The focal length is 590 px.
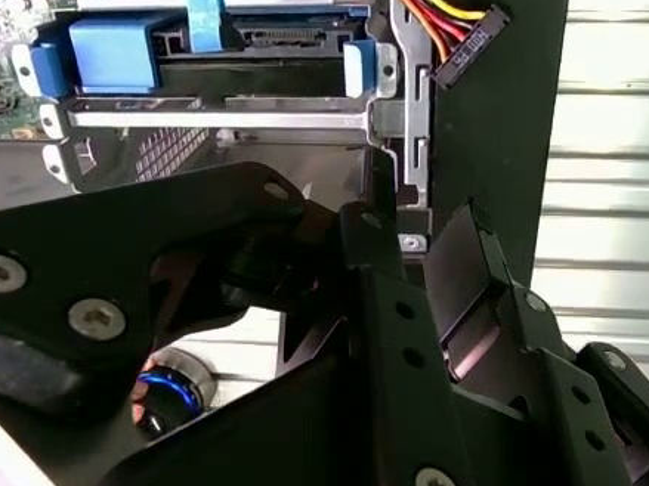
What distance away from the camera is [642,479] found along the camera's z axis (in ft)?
0.325

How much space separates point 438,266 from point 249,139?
249mm

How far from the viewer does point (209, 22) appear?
5.97 inches

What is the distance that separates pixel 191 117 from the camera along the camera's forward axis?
0.209 meters

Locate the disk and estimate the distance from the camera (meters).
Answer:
(287, 42), 0.193 meters

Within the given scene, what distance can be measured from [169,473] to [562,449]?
0.053 meters

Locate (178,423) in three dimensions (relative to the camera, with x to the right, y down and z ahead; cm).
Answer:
(-11.2, 13.9, 45.7)

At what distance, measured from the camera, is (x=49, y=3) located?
336 millimetres

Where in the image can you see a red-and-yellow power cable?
(469, 43)

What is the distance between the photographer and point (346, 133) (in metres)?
0.357

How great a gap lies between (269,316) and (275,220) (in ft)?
1.129

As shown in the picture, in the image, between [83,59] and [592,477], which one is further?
[83,59]

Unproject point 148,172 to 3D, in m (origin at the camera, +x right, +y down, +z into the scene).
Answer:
(-0.082, -0.033, 0.280)

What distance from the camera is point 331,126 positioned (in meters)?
0.202

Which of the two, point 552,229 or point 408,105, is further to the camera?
point 552,229

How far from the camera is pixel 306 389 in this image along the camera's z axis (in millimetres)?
80

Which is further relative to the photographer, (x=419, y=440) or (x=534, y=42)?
(x=534, y=42)

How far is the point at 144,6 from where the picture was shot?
199 mm
